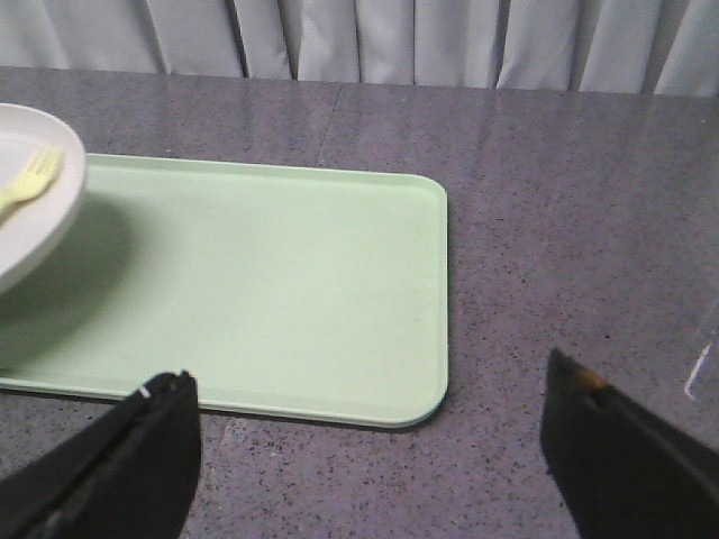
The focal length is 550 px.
Query: What about the tray at column 290, row 285, within 10 centimetres of the jaw tips? (yes/no)
Result: No.
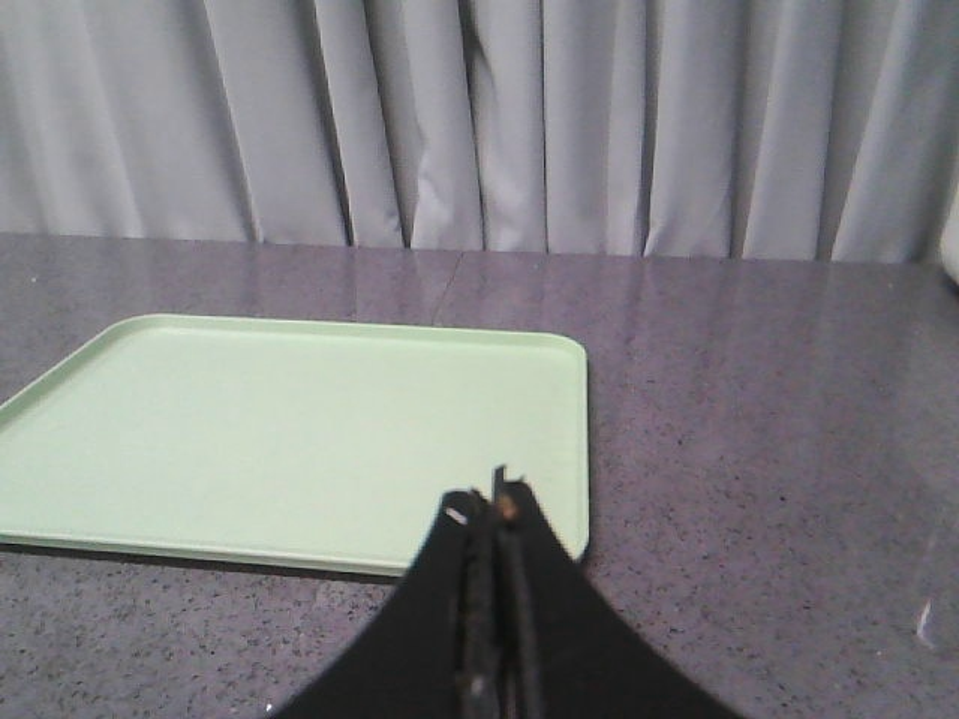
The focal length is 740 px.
Query: What about the tray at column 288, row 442, within 80 centimetres of the jaw tips? (yes/no)
Result: Yes.
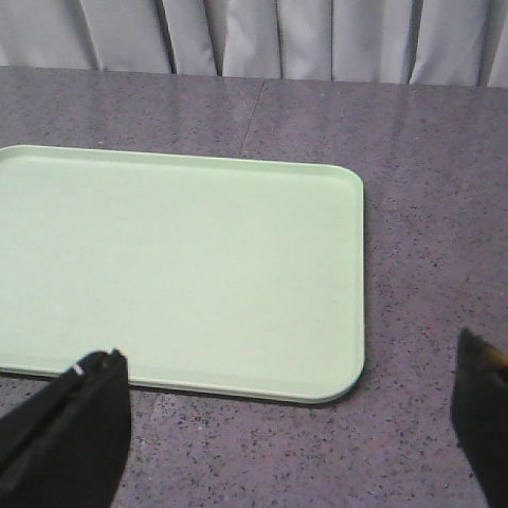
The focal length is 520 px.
Query: What about the tray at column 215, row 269, within 10 centimetres of the jaw tips? (yes/no)
Result: No.
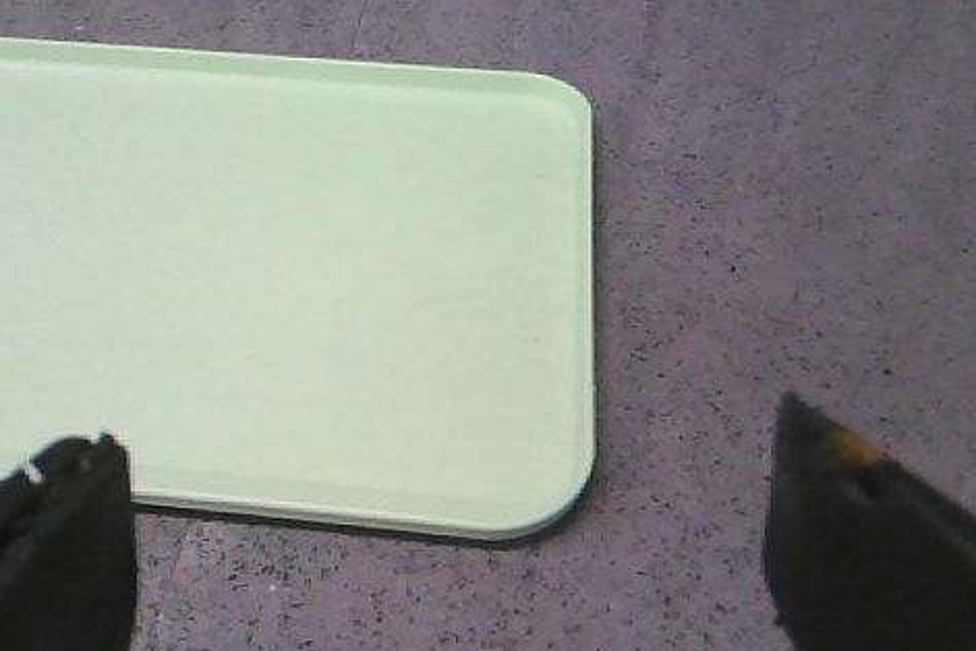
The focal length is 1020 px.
Query: What about the tray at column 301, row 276, within 70 centimetres of the jaw tips? (yes/no)
Result: Yes.
